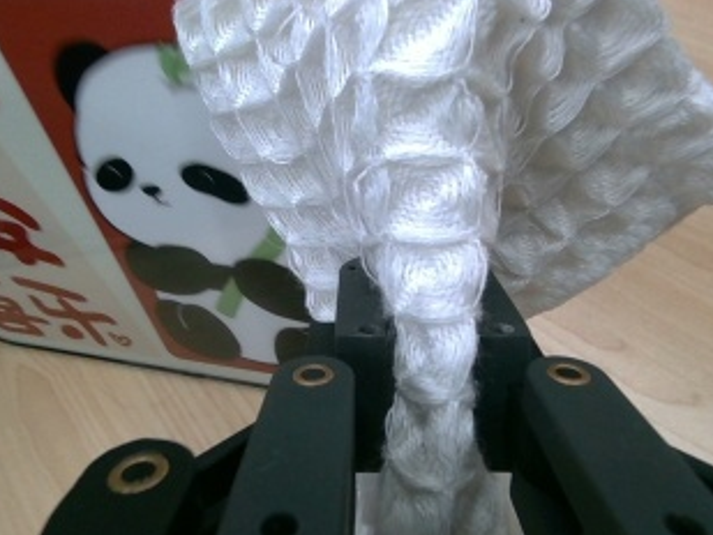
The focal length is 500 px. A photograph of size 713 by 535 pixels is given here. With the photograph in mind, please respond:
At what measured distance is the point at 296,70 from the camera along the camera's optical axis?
0.08 m

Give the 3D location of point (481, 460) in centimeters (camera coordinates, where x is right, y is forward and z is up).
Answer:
(2.0, 7.8, -3.0)

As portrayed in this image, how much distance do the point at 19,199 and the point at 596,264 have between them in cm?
19.3

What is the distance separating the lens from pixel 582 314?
0.22m

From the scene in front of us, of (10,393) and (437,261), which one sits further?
(10,393)

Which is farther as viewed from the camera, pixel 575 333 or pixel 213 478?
pixel 575 333

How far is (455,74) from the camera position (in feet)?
0.23

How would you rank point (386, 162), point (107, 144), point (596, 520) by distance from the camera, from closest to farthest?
point (596, 520)
point (386, 162)
point (107, 144)

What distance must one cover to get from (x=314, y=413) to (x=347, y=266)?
0.04m

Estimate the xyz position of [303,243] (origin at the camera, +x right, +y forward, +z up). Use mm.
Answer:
(-11, 102, 5)

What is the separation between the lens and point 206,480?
0.06 meters

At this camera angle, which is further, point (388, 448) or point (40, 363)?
point (40, 363)

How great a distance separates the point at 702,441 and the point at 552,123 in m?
0.17

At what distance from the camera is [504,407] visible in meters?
0.08

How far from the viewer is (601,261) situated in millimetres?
102

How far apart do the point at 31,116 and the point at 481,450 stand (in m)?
0.16

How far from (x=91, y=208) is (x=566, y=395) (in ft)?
0.56

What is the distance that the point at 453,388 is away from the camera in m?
0.07

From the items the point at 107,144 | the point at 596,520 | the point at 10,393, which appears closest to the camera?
the point at 596,520

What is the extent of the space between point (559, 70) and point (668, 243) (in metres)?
0.19

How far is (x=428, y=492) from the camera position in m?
0.07

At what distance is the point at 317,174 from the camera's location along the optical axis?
90mm

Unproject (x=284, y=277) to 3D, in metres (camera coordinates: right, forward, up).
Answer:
(-0.025, 0.176, -0.004)
